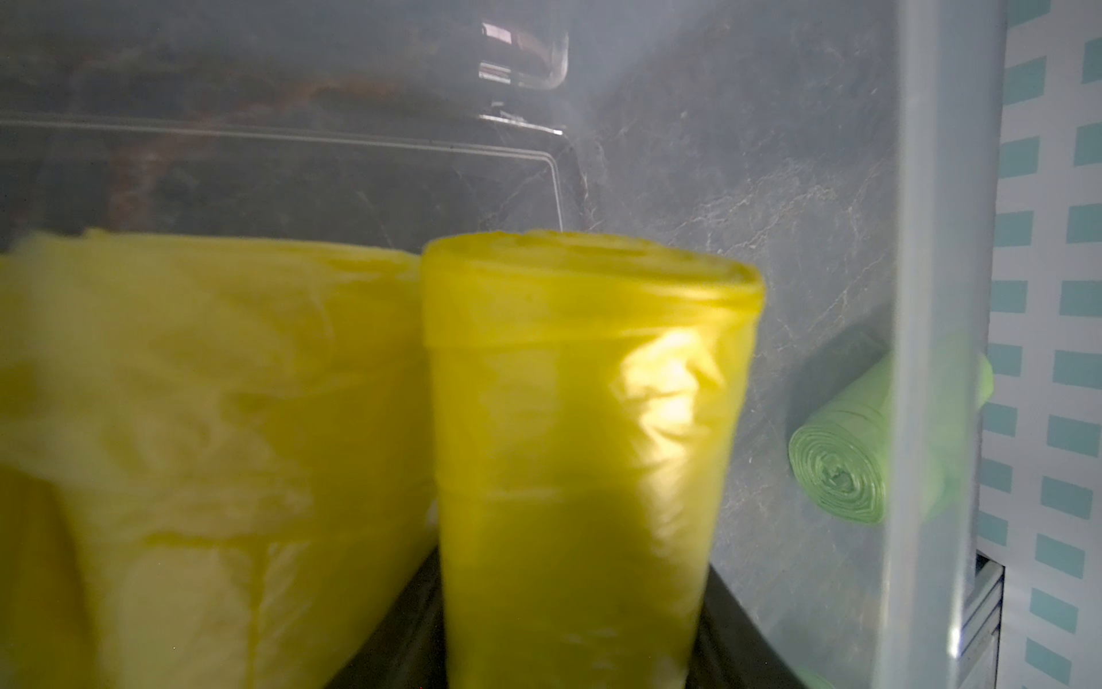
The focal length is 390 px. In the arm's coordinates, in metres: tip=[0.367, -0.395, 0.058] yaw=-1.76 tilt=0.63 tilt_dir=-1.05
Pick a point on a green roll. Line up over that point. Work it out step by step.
Green roll: pixel (839, 448)
Spot straight below the gripper: (556, 553)
Gap right in the picture ≈ 0.163 m
Gap up in the picture ≈ -0.007 m, after correcting for the viewing angle (in raw pixels, the point is above the landing spot)
Picture right, in the arm's axes = (cos(yaw), sin(yaw)) = (cos(-1.76), sin(-1.76)) = (-0.188, -0.982)
Picture up, in the arm's axes = (-sin(yaw), cos(yaw)) = (0.982, -0.188)
Move = gap right * picture right + gap up * picture up = 0.163 * (-0.188, -0.982) + (-0.007) * (0.982, -0.188) = (-0.038, -0.159) m
Target = tip + move = (0.367, -0.395) + (-0.038, -0.159) = (0.329, -0.554) m
Length of the move = sqrt((-0.038)^2 + (-0.159)^2) = 0.163 m
Lined up before moving (within 0.02 m)? 0.163 >= 0.02, so no
